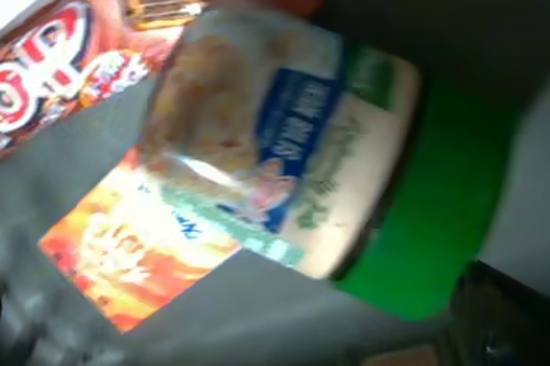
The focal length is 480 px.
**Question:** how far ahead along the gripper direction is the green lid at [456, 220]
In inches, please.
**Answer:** 0.5 inches

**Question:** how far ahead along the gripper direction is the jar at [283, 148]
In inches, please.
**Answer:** 0.8 inches

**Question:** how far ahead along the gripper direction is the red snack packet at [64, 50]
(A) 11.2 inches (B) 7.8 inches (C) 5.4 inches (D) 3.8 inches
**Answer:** D

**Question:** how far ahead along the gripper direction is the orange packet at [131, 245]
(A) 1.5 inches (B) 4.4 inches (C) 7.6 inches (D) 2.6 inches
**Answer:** D

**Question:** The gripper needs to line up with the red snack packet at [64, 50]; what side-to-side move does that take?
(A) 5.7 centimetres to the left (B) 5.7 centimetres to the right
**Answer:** A

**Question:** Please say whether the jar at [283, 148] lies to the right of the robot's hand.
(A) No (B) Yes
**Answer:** B

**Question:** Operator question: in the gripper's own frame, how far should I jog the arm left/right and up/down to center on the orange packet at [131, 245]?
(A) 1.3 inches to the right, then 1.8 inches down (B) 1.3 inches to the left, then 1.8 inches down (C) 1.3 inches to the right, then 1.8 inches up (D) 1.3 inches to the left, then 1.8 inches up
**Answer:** B

